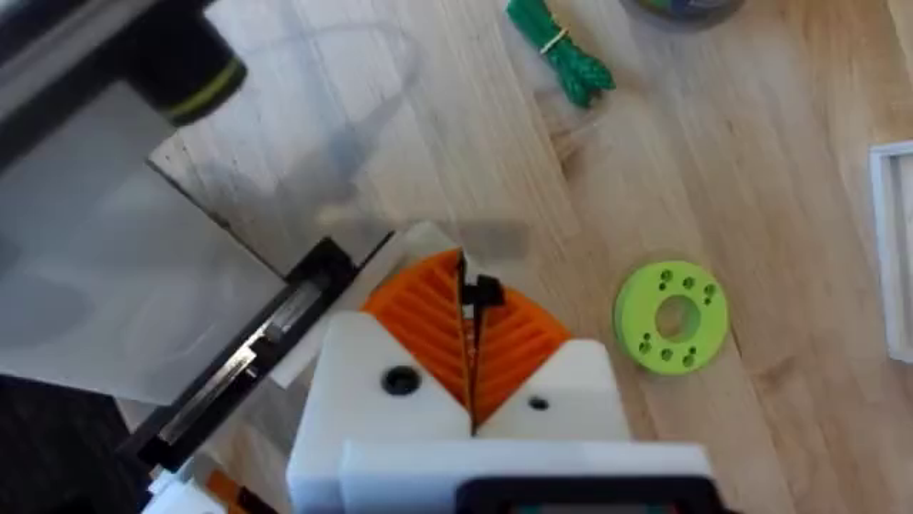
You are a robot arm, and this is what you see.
17 centimeters wide hole, the lime-green round disc pass or not
(A) Yes (B) No
(A)
